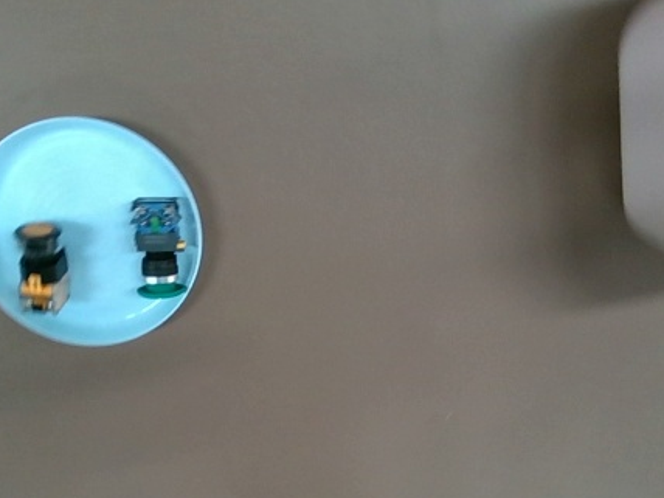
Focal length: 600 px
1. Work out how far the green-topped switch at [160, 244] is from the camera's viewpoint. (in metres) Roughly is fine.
It's roughly 0.46 m from the lens.
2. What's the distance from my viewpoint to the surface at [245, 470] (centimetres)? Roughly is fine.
56 cm from the camera.
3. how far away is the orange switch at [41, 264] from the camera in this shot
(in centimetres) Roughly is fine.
Estimated at 45 cm.
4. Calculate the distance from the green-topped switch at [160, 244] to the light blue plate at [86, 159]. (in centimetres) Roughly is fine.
Best guess: 9 cm.
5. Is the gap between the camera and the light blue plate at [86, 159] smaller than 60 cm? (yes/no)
yes
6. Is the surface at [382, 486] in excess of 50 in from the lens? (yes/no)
no
